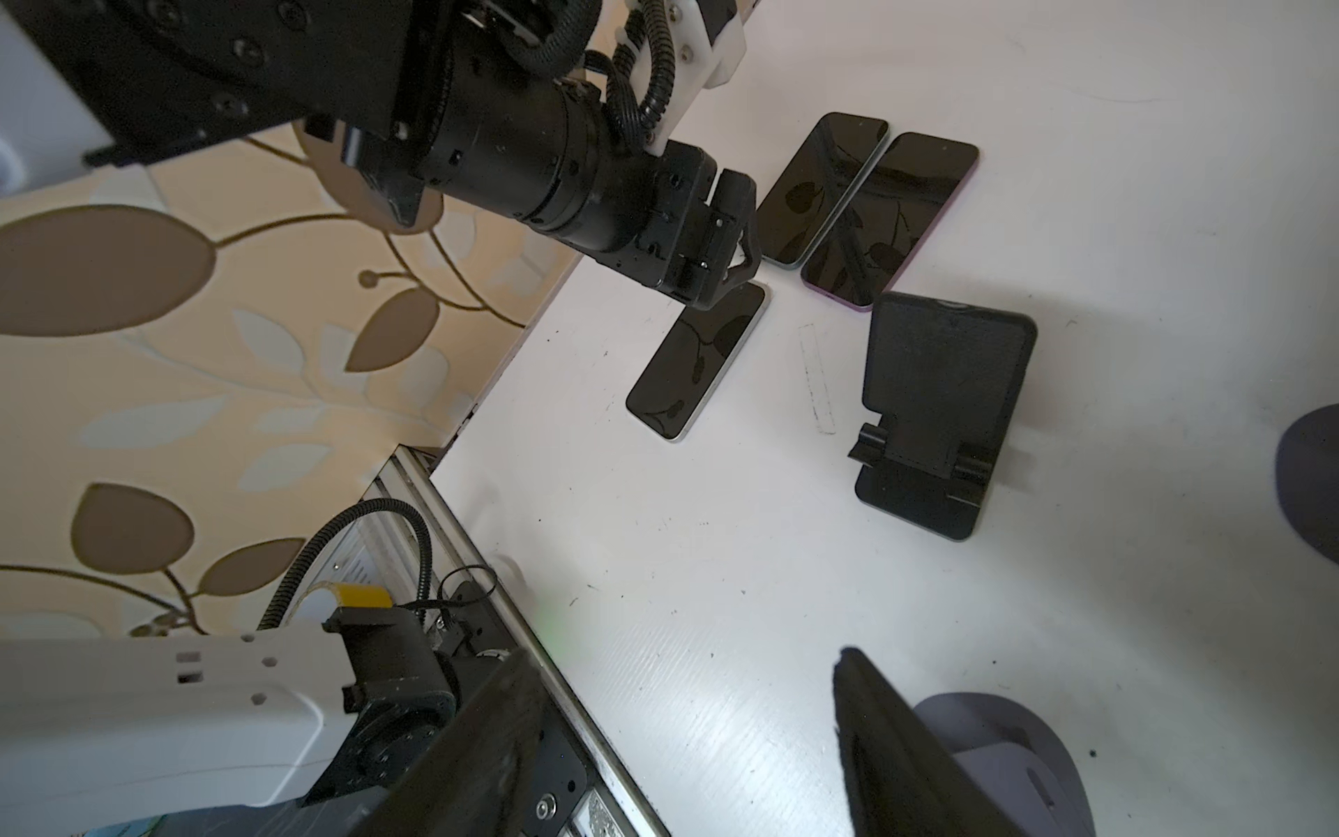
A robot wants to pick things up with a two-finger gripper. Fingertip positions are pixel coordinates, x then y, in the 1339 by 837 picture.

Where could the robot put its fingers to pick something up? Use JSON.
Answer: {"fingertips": [[858, 345], [1043, 374]]}

